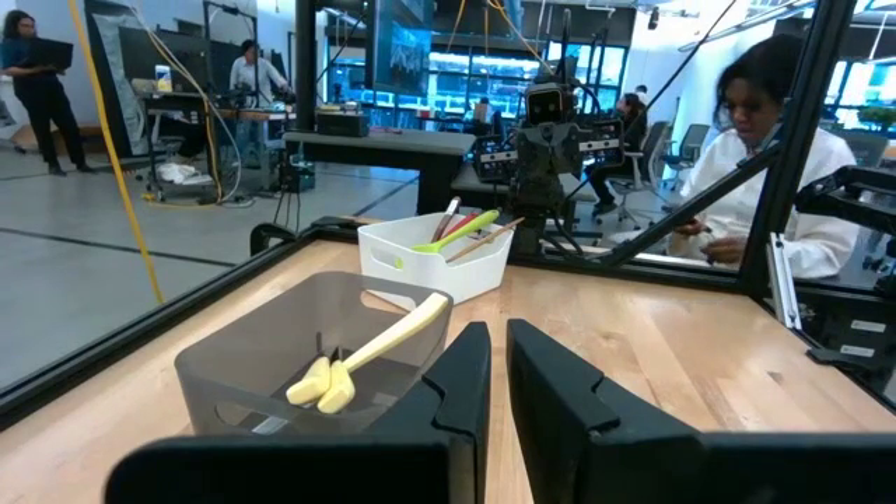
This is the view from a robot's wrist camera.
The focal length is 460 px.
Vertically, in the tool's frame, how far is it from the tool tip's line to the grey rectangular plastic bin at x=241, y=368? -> 13.9 centimetres down.
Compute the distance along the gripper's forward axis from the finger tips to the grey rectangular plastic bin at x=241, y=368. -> 19.2 centimetres.
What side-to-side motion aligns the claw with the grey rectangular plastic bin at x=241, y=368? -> 16.8 centimetres to the left.
